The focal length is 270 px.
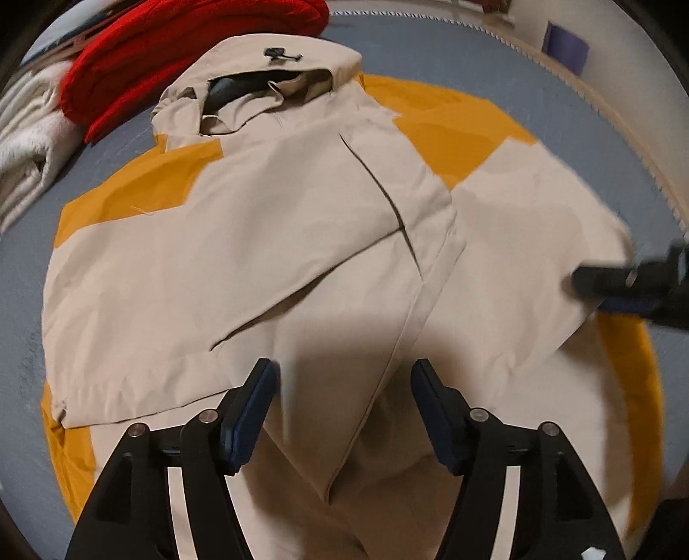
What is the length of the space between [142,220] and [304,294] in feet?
0.574

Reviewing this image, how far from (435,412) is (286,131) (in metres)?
0.246

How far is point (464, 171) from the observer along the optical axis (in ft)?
0.571

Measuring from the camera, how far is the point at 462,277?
5.95 inches

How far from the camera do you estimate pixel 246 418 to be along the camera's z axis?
0.245ft

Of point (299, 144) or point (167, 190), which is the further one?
point (167, 190)

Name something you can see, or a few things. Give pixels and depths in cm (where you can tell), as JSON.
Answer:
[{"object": "jacket", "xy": [267, 259], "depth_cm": 11.8}, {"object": "red blanket", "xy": [181, 56]}]

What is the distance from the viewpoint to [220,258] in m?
0.120

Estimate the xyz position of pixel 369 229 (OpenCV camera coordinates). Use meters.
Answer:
(0.012, -0.029, 0.119)

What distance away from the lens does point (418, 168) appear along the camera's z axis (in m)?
0.127

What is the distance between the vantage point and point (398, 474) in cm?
11.3

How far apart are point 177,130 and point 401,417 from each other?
0.306m

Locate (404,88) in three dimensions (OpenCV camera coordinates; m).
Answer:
(0.075, -0.249, 0.247)

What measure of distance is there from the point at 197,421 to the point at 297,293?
0.071 meters

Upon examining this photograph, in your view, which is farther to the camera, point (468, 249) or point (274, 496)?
point (468, 249)

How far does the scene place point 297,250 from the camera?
0.386 feet

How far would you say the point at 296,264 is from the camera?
116mm

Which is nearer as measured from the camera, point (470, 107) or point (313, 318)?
point (313, 318)
